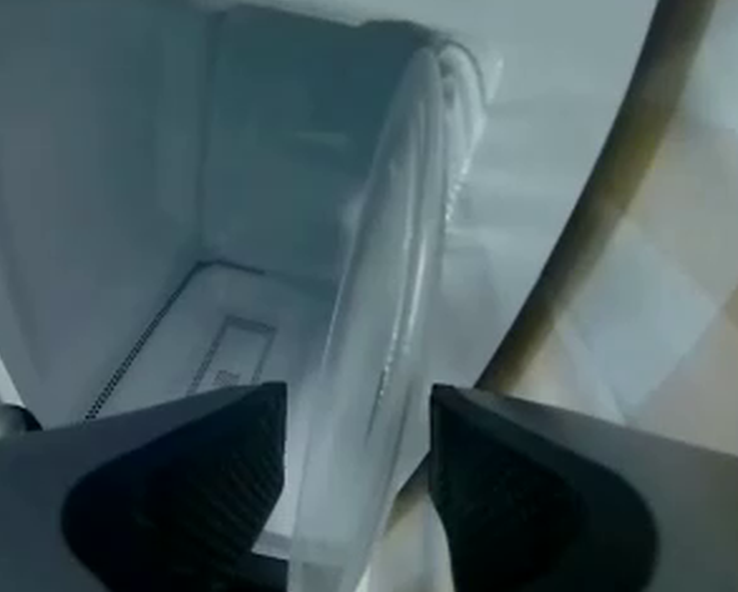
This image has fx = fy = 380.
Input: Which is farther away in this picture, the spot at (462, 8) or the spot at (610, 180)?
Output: Of the two, the spot at (462, 8) and the spot at (610, 180), the farther is the spot at (610, 180).
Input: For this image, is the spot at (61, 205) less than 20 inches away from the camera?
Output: Yep
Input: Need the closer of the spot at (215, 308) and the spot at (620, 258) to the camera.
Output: In the comparison between the spot at (215, 308) and the spot at (620, 258), the closer to the camera is the spot at (620, 258).
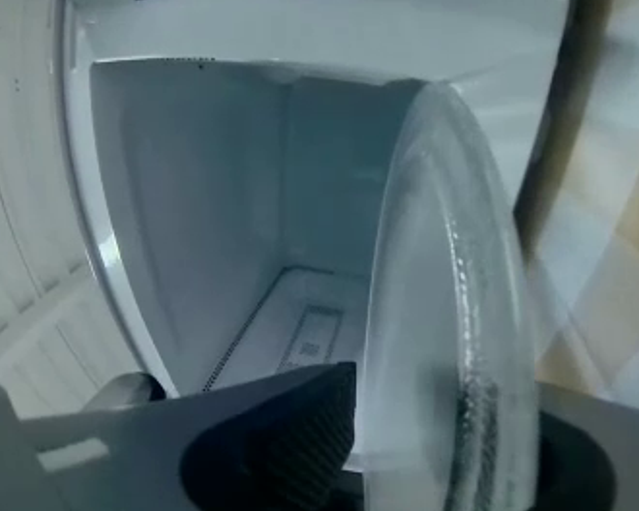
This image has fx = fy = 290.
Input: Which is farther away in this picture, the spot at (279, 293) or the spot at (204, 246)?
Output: Of the two, the spot at (279, 293) and the spot at (204, 246), the farther is the spot at (279, 293).
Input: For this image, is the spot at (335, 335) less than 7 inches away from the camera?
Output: Nope
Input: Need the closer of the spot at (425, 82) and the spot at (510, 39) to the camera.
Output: In the comparison between the spot at (425, 82) and the spot at (510, 39), the closer to the camera is the spot at (510, 39).
